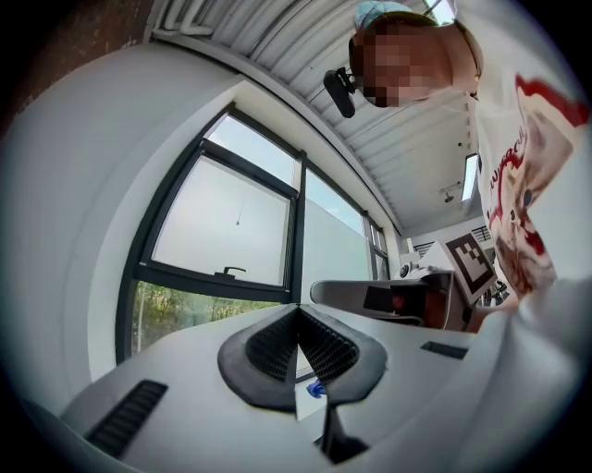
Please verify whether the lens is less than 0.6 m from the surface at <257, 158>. no
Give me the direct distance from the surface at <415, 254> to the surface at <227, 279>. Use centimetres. 323.8 cm
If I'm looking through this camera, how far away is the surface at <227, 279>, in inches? 27.0 in
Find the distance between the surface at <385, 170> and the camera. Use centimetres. 202.1 cm
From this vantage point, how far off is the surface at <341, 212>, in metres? 1.957 m
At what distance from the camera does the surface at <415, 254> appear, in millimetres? 2322 mm
